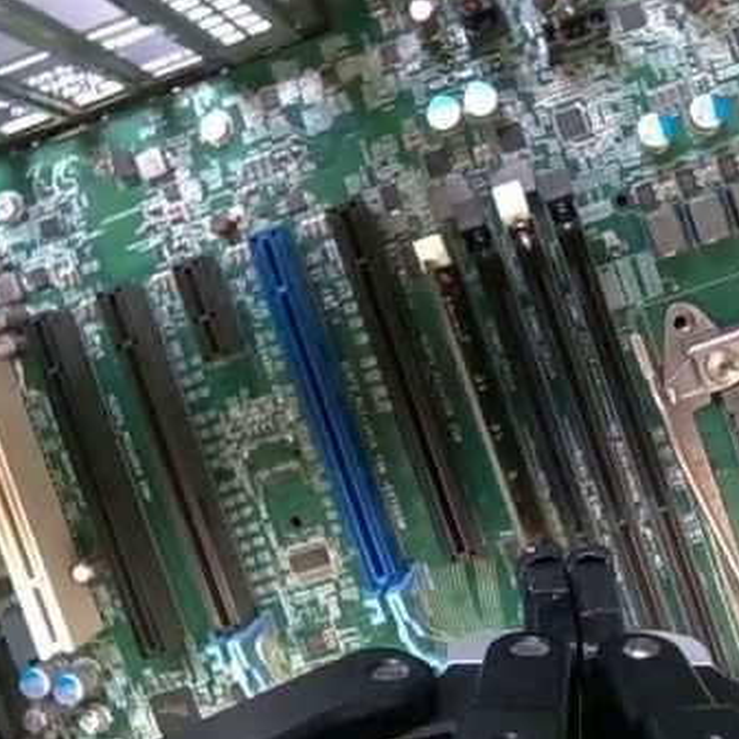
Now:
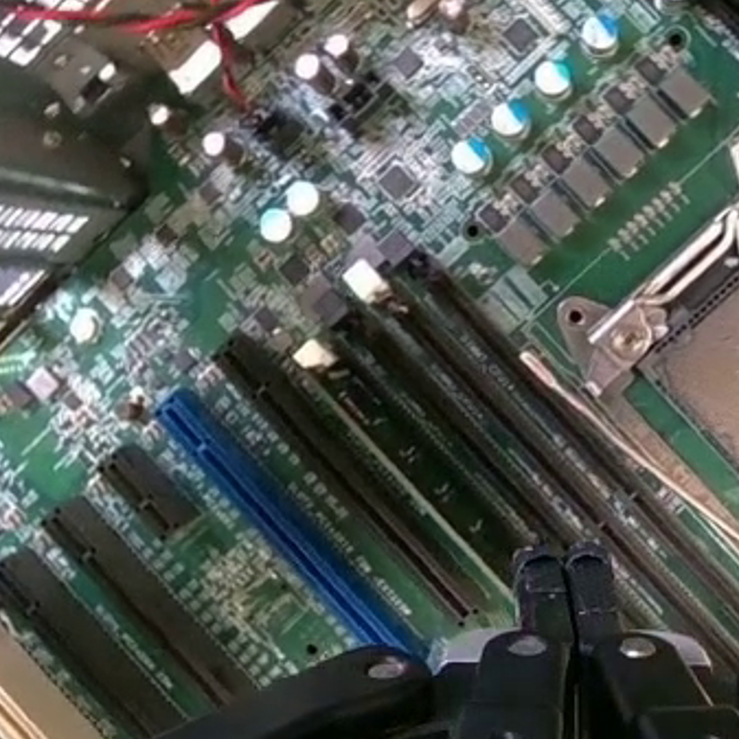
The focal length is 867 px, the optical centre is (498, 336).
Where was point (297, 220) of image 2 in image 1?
[464, 117]
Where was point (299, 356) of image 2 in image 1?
[418, 245]
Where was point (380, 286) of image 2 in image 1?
[523, 213]
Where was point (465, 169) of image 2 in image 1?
[646, 141]
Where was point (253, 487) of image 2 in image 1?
[313, 348]
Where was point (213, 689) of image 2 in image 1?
[194, 519]
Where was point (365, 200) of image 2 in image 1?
[533, 127]
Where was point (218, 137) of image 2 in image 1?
[425, 5]
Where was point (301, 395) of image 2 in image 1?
[393, 283]
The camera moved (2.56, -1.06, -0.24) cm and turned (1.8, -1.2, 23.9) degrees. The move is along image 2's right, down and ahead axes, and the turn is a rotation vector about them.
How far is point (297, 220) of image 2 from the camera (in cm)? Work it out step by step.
Same point in image 1: (464, 117)
Lens distortion: small
Without the rotation = (464, 117) rotated by (-1.8, 1.2, -23.9) degrees = (402, 174)
Parallax in x = 402 − 297 = 105 px
Pixels from centre = 402 − 498 = -96 px
Depth = (focal length × move right − pixels from centre × move ahead) ÷ parallax = (867 × 2.56 − (-96) × (-0.24)) ÷ 105 = (2219.52 − 23.04) ÷ 105 = 2196.48 ÷ 105 = 20.9 cm
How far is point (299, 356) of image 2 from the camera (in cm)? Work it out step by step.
Same point in image 1: (418, 245)
Lens distortion: small
Without the rotation = (418, 245) rotated by (-1.8, 1.2, -23.9) degrees = (412, 308)
Parallax in x = 412 − 299 = 113 px
Pixels from centre = 412 − 498 = -86 px
Depth = (focal length × move right − pixels from centre × move ahead) ÷ parallax = (867 × 2.56 − (-86) × (-0.24)) ÷ 113 = (2219.52 − 20.64) ÷ 113 = 2198.88 ÷ 113 = 19.5 cm
